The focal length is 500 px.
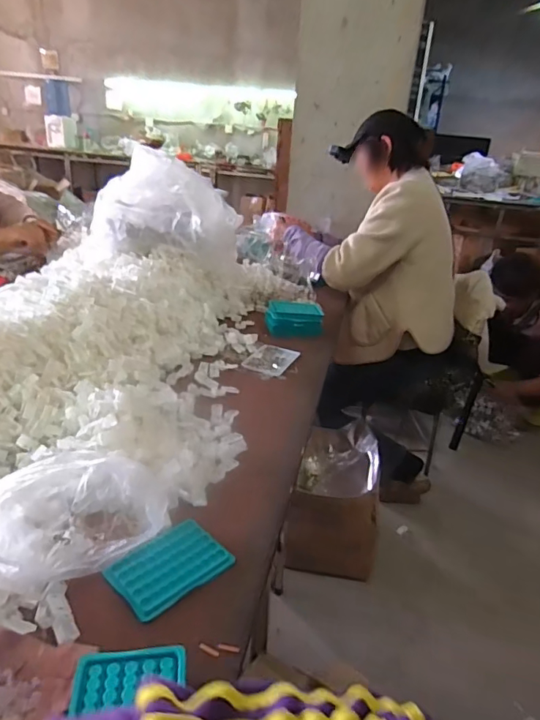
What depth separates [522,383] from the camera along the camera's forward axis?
2173 millimetres

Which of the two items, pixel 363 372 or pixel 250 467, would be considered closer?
pixel 250 467

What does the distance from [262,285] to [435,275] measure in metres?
0.54

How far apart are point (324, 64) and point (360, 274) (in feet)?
3.29

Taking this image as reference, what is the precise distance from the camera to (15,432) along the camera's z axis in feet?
2.51

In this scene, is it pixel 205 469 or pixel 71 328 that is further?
pixel 71 328

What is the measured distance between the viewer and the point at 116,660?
456mm

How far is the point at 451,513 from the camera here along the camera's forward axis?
216.9cm

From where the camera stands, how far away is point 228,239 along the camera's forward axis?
4.591 ft

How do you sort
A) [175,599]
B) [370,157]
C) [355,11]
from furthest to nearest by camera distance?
[355,11] > [370,157] > [175,599]

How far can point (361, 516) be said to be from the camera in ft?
4.37

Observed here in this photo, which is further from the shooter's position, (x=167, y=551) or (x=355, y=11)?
(x=355, y=11)

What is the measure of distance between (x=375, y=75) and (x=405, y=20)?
0.20m

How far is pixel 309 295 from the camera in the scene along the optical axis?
1.48 m

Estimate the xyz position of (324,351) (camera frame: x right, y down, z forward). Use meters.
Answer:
(0.123, -0.019, 1.126)

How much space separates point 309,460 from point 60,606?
1.11 m

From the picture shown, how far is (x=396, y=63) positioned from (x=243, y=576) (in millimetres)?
2001

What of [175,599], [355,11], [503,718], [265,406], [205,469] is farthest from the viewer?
[355,11]

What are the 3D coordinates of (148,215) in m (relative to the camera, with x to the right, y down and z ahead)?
(-0.328, -0.391, 1.344)

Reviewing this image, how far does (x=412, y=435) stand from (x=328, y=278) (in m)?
0.86

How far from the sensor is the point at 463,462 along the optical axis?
221.7 cm

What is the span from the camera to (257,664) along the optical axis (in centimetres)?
109.5

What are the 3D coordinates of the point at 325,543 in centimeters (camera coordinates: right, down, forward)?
(14.7, 48.7, 131.9)
